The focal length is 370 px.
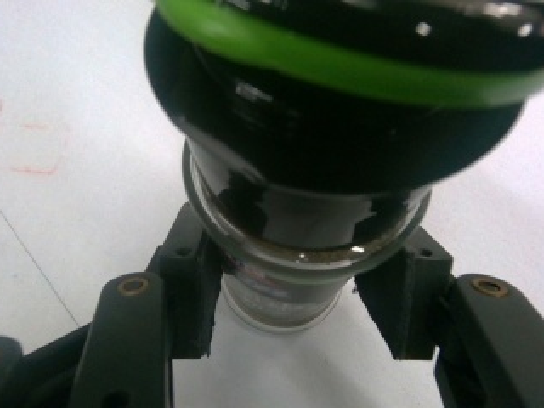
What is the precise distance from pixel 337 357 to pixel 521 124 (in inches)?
5.20

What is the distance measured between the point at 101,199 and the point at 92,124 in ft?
0.127

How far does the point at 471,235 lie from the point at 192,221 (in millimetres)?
112

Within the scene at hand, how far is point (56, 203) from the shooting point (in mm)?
142

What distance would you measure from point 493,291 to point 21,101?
19.3 cm

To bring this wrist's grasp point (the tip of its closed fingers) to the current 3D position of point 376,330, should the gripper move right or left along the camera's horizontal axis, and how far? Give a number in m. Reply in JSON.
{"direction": "right", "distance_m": 0.031}

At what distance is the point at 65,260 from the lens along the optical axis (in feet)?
0.431

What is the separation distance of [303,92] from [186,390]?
0.352ft

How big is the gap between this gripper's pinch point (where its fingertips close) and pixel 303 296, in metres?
0.040

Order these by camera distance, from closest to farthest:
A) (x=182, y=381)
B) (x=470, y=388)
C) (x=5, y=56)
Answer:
(x=470, y=388) < (x=182, y=381) < (x=5, y=56)

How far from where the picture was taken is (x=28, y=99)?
0.538 feet

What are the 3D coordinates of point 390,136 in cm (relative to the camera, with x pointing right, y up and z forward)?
(1.4, 0.8, 4.3)

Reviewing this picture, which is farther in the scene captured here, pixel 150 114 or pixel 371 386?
pixel 150 114

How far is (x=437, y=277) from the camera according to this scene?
7.3cm

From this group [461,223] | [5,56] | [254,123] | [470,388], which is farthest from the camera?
[5,56]

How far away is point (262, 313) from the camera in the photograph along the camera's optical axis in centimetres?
9.5

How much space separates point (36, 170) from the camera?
14.8 cm

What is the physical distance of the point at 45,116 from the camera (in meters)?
0.160

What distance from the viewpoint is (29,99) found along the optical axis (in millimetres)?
164

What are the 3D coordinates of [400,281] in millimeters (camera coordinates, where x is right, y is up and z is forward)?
(26, -16, 76)

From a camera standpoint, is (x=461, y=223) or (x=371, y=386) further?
(x=461, y=223)

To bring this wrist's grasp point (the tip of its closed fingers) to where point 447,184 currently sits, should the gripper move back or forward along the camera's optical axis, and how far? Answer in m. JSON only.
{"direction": "forward", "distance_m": 0.040}

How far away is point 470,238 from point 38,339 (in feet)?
0.518

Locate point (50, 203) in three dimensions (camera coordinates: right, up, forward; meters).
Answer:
(-0.088, 0.000, 0.141)

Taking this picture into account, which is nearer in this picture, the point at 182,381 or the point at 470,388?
the point at 470,388

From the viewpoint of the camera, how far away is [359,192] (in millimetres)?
43

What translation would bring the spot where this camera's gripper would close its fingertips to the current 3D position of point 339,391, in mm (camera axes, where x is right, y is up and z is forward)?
(18, -52, 4)
